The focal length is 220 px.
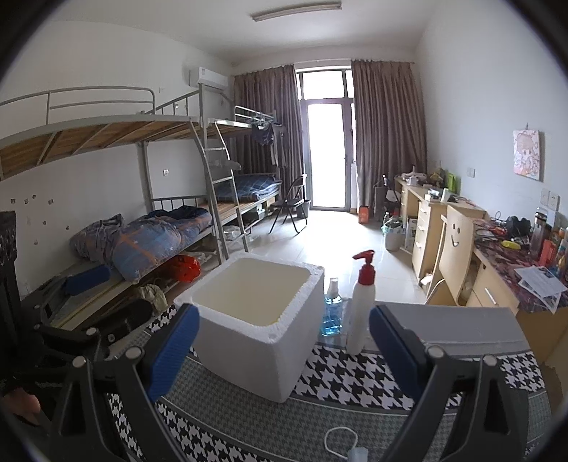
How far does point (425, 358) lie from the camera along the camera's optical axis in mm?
61

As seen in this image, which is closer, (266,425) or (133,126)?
(266,425)

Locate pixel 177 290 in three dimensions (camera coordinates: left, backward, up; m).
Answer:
(0.949, -1.773, -0.519)

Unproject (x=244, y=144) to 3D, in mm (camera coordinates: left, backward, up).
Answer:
(738, -3895, 1609)

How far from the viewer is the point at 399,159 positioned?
3.139 meters

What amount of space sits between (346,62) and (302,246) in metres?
3.180

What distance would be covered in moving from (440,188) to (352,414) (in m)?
2.598

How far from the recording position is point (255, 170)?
3976mm

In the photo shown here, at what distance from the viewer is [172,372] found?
2.77 inches

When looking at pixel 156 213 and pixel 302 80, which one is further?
pixel 302 80

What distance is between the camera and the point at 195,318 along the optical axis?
102mm

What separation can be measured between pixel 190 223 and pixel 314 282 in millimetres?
1677

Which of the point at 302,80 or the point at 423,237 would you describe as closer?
the point at 423,237

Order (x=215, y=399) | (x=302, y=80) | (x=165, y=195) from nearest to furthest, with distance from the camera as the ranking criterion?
(x=215, y=399) → (x=165, y=195) → (x=302, y=80)

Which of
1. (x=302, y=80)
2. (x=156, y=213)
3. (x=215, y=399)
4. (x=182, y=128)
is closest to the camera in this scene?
(x=215, y=399)

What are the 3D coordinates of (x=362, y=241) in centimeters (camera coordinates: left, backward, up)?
(-98.3, -267.5, -12.4)

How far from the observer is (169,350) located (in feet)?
0.238

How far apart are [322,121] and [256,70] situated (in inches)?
62.84

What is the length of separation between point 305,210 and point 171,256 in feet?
7.855

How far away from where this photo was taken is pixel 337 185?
3.795 metres

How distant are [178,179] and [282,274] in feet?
9.560

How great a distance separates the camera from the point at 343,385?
0.950 ft

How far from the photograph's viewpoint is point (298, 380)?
1.017 feet
